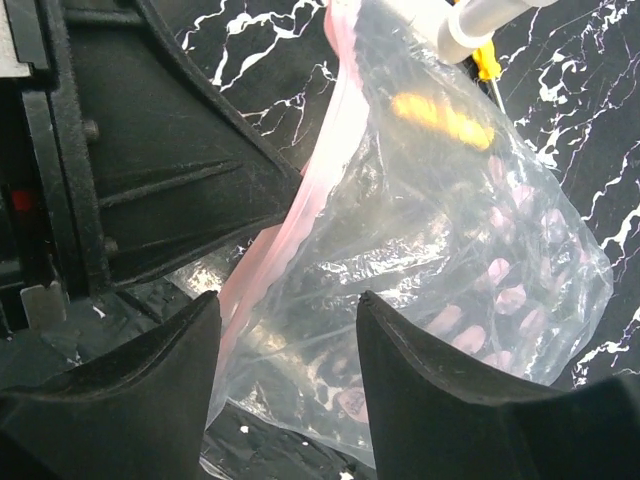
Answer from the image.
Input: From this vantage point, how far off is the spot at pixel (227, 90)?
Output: 32.7 cm
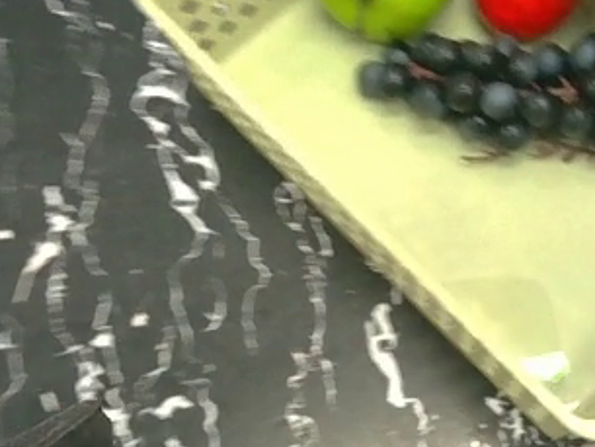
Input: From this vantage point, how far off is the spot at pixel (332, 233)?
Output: 43.8 cm
